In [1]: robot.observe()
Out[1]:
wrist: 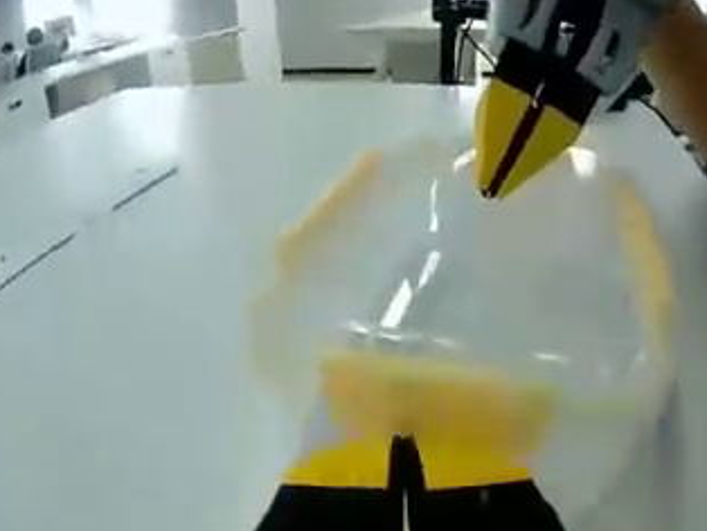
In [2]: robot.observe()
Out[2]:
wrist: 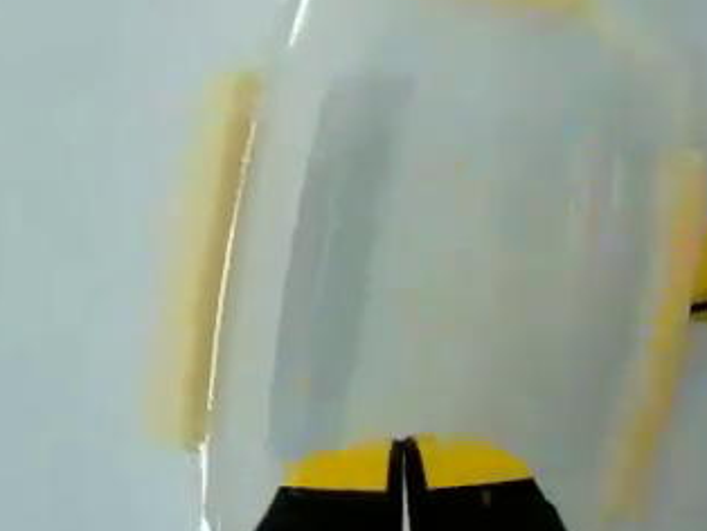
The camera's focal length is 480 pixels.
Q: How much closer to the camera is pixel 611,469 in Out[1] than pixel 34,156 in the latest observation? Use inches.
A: 2.2 in.
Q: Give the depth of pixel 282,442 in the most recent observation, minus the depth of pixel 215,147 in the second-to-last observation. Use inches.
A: -13.8 in.
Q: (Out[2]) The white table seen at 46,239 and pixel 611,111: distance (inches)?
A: 11.6 in.
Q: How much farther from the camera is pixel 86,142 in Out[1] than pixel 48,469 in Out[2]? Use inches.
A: 16.9 in.
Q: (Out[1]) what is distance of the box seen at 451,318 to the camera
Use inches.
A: 9.8 in.
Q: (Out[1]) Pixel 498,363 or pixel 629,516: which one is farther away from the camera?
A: Pixel 498,363.
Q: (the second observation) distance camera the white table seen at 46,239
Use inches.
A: 8.7 in.
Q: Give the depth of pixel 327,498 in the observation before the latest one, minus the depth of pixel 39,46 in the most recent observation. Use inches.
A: -5.5 in.
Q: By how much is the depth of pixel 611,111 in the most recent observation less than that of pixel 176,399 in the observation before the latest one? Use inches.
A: 1.5 in.
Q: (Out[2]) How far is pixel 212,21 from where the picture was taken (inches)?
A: 8.0 in.
